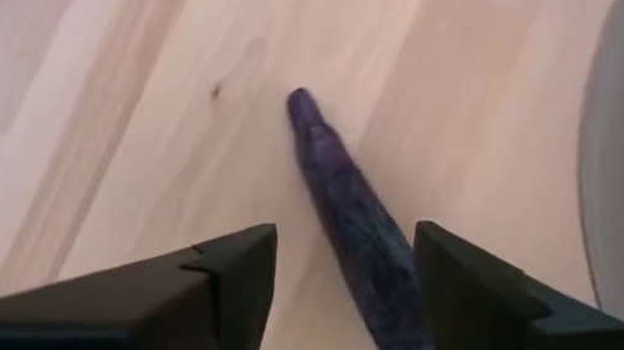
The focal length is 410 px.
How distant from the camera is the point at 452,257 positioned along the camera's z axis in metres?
0.08

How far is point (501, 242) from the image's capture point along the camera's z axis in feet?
0.55

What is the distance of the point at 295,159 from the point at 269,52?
0.05 m

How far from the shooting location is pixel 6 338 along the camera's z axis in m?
0.03

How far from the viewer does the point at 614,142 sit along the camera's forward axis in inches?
6.72

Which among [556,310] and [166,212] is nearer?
[556,310]

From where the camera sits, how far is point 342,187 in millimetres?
161

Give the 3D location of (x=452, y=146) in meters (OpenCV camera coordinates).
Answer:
(0.059, -0.012, 0.172)

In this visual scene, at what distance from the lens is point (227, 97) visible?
0.574ft

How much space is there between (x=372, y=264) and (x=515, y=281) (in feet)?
0.27

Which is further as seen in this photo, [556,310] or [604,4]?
[604,4]

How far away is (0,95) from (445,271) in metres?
0.20

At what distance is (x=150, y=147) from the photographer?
0.568ft

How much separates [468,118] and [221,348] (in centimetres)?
14.5

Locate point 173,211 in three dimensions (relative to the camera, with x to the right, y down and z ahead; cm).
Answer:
(-5.8, 1.5, 17.0)

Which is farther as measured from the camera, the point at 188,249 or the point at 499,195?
the point at 499,195

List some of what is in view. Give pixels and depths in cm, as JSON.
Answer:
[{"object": "purple eggplant", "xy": [362, 238], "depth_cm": 15.0}]

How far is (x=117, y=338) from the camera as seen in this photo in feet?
0.11
